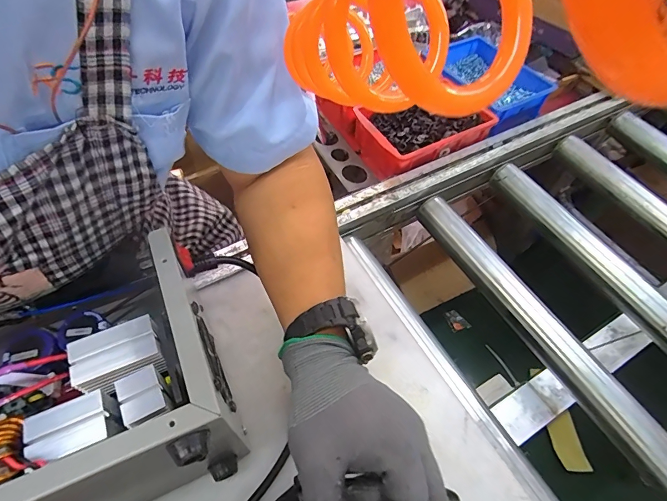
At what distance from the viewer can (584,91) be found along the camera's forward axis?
0.769 meters

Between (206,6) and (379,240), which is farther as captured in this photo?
(379,240)

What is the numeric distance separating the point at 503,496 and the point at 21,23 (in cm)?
47.5

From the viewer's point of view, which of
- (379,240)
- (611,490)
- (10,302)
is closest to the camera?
(10,302)

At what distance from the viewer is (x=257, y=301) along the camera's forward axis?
0.460 metres

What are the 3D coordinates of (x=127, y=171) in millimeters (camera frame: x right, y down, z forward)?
(-147, -56, 282)

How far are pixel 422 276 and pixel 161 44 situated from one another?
2.864ft

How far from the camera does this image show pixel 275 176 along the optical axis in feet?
1.192

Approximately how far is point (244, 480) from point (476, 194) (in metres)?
0.994

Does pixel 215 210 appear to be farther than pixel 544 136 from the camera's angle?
No

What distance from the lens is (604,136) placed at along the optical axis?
784mm

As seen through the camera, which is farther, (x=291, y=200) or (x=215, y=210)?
(x=215, y=210)

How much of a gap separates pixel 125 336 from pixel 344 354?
15.7 centimetres

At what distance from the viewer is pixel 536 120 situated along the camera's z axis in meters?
0.651

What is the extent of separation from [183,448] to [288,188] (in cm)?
21.8

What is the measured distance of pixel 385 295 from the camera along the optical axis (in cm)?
48.1

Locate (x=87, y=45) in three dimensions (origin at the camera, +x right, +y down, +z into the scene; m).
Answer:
(-0.129, -0.107, 0.207)

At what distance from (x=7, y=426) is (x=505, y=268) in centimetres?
51.7

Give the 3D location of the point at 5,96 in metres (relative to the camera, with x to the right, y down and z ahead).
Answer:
(-0.162, -0.076, 0.195)

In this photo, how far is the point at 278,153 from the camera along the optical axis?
34.4 cm

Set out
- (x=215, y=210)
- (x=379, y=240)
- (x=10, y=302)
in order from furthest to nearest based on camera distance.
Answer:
(x=379, y=240) → (x=215, y=210) → (x=10, y=302)

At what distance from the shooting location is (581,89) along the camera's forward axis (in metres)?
0.771

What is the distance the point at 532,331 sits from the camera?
0.490 metres
